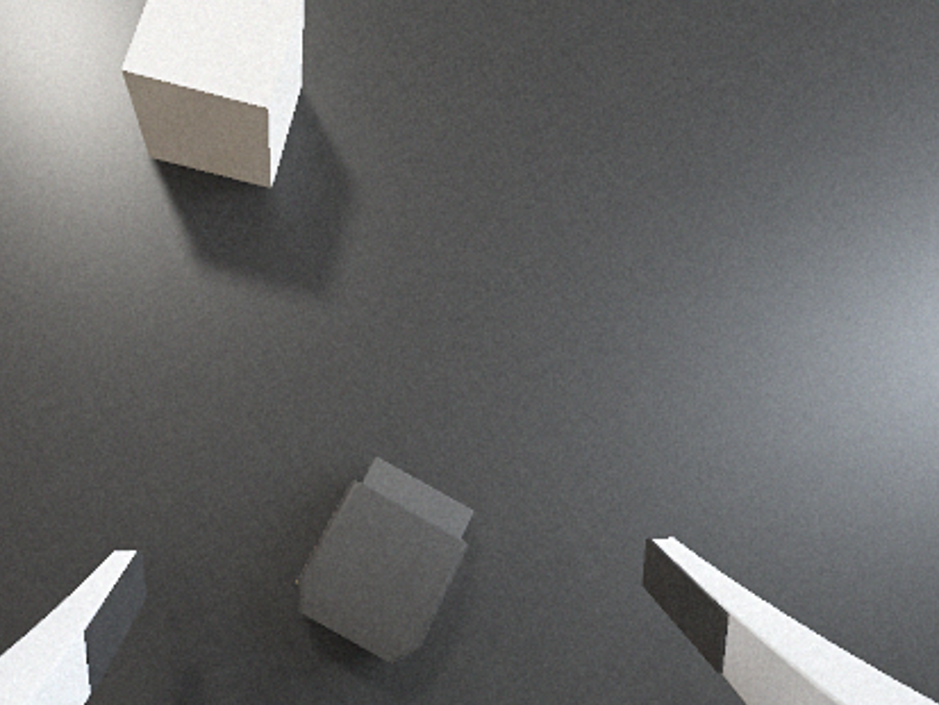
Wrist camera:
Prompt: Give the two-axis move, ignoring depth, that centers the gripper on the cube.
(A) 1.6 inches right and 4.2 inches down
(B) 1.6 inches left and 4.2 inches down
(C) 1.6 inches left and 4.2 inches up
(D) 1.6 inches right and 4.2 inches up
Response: (C) 1.6 inches left and 4.2 inches up

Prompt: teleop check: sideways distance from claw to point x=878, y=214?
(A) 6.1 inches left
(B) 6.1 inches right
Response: (B) 6.1 inches right

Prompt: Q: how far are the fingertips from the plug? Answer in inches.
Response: 0.6 inches

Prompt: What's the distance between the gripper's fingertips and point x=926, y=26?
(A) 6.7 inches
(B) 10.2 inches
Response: (B) 10.2 inches

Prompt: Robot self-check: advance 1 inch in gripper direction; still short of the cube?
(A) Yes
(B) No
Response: (A) Yes

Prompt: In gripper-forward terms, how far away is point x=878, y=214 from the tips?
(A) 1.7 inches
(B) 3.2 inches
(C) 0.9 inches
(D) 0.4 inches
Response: (B) 3.2 inches

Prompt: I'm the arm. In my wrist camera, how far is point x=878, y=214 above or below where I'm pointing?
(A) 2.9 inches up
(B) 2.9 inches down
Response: (A) 2.9 inches up

